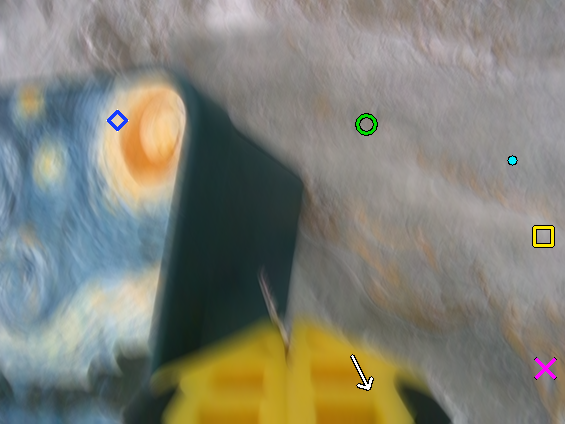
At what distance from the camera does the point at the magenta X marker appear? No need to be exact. roughly 10 centimetres
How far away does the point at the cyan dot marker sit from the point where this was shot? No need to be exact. roughly 12 centimetres
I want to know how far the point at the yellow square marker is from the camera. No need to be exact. roughly 11 centimetres
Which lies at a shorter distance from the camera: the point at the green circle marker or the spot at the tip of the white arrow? the spot at the tip of the white arrow
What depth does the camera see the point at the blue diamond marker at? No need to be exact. roughly 9 centimetres
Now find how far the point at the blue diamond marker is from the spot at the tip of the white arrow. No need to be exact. roughly 8 centimetres
